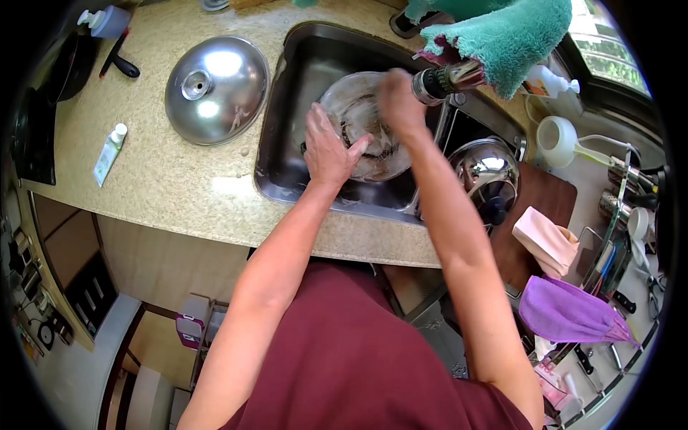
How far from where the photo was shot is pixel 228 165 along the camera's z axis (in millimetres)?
386

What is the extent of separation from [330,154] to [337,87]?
13.4 cm

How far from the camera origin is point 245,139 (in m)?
0.37

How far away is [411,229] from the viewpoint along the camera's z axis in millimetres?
513

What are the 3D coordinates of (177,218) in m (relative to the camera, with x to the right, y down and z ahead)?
(-0.367, -0.009, 0.415)

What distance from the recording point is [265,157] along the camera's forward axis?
42.9cm

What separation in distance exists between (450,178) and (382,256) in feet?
0.97

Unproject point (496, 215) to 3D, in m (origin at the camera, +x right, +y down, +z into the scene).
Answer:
(0.361, -0.015, 0.404)

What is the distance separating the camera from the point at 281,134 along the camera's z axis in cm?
52.6

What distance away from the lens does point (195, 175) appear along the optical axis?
14.92 inches

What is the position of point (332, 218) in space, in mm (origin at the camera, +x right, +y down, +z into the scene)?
(-8, -9, 472)

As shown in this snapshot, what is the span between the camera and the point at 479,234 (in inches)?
10.25

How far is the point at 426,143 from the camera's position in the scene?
0.990ft

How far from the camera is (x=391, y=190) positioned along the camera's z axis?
0.60m
